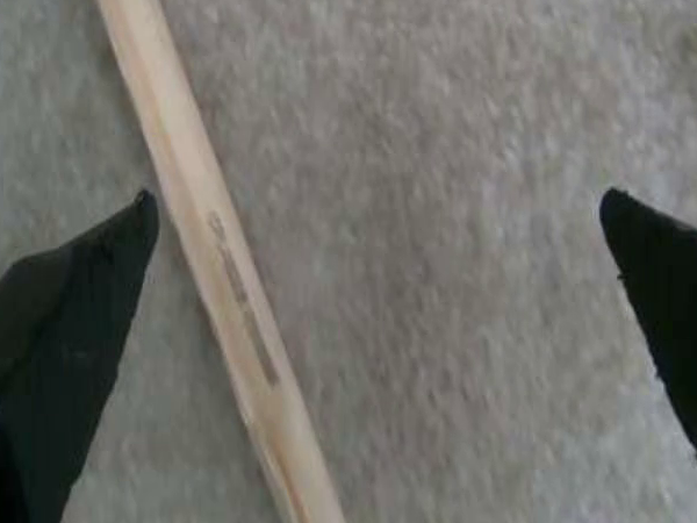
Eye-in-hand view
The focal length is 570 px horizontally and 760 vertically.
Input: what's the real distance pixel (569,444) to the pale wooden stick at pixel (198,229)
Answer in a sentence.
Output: The Euclidean distance from pixel (569,444) to the pale wooden stick at pixel (198,229) measures 11.4 cm.
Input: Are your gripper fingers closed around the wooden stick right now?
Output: No, they are open.
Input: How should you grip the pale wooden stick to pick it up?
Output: Turn your gripper so the fingers close across the stick's narrow width.
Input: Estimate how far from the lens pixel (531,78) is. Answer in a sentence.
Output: Measured from the camera, pixel (531,78) is 17.3 cm away.
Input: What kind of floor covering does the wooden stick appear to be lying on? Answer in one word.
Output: Carpet
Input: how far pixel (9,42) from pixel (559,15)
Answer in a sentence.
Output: The direct distance between pixel (9,42) and pixel (559,15) works out to 16.1 cm.
